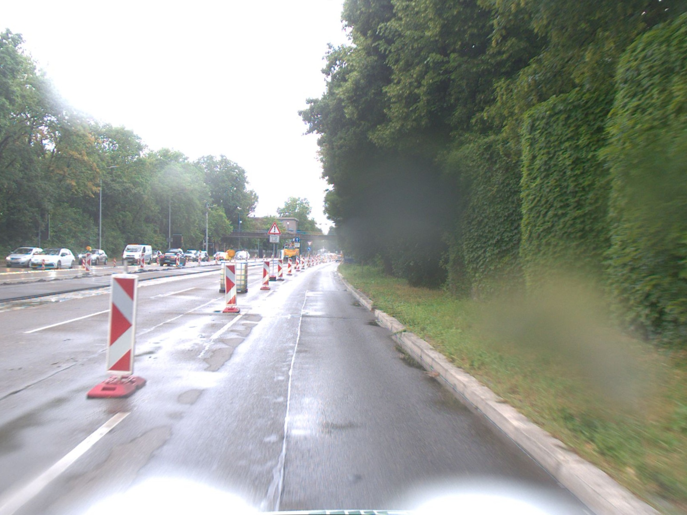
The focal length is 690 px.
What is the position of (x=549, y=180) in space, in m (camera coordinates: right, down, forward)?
(4.22, -1.51, 14.29)

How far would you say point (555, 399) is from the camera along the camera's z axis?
6393mm

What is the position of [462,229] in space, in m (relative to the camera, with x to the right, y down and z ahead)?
(3.40, -0.75, 19.82)

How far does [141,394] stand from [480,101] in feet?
50.8

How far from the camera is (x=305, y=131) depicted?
29912mm

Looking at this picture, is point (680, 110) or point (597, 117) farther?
point (597, 117)

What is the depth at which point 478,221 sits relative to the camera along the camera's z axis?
18.7 meters

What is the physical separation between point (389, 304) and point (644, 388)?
12.2 meters

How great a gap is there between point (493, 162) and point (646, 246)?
33.8ft

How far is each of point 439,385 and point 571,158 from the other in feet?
23.5

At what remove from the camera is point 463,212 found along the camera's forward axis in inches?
775

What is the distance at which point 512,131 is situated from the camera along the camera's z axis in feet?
57.1

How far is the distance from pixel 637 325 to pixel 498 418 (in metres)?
4.94

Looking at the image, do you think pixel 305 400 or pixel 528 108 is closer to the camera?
pixel 305 400

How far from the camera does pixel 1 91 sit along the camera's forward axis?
139ft

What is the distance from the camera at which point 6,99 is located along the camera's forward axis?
40.4 meters

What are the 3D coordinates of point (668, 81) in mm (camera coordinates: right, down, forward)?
(4485, -2316, 9671)

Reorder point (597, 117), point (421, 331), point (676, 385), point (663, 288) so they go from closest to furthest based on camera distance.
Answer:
point (676, 385), point (663, 288), point (421, 331), point (597, 117)

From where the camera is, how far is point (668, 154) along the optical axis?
9.58 meters

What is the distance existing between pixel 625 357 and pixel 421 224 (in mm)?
19512

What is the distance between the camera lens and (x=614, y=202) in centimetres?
1271

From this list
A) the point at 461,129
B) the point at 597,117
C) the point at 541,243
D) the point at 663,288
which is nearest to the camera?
the point at 663,288

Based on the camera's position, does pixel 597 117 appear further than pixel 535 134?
No
